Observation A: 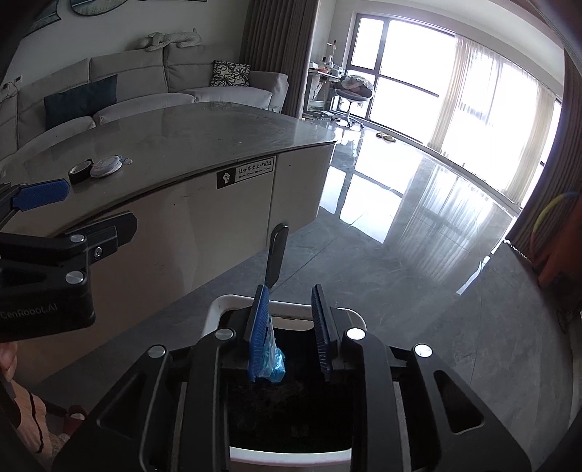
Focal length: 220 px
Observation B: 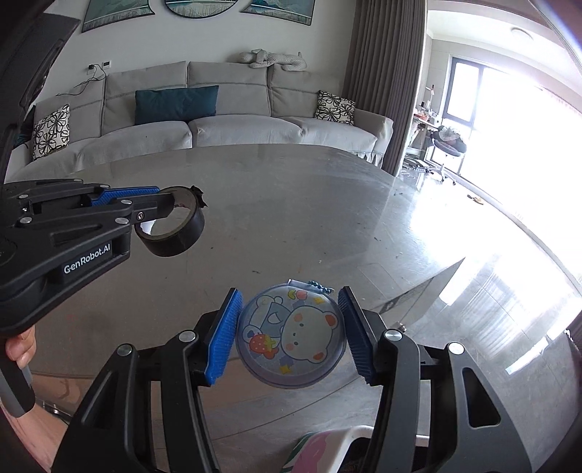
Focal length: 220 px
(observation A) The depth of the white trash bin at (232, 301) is 0.9 feet.
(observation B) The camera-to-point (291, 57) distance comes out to 5.1 feet.
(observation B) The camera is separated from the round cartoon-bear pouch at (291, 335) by 0.3 feet.
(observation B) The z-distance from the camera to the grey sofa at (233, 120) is 4.2 feet.
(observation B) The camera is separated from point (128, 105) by 3.6 feet.
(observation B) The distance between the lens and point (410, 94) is 5.0 feet.
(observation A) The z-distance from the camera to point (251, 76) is 5.8 feet.
